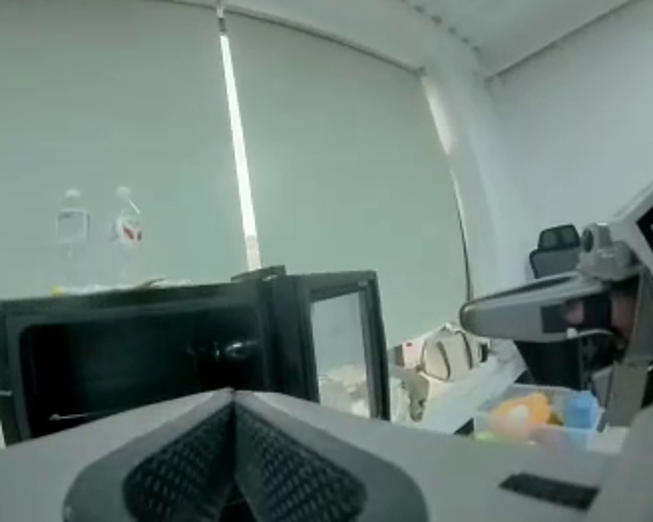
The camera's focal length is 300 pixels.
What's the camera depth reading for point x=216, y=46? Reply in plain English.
1.26m or so.
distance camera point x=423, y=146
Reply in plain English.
Maybe 2.23m.
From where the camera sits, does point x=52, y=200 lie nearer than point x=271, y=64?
yes
